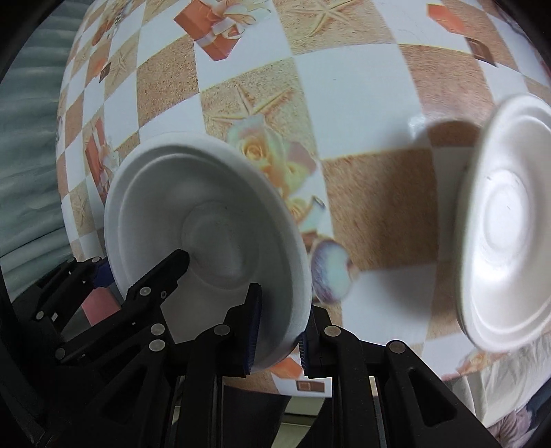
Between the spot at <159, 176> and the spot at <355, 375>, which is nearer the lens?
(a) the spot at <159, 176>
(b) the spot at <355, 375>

b

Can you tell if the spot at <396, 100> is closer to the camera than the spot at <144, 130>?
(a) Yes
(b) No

a

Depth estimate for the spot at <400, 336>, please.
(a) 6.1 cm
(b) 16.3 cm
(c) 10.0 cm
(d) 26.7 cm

c

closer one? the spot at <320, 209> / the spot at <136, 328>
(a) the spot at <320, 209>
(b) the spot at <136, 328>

b

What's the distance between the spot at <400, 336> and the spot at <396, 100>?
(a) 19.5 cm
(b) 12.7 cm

b

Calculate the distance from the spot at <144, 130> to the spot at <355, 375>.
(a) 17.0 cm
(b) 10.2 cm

a

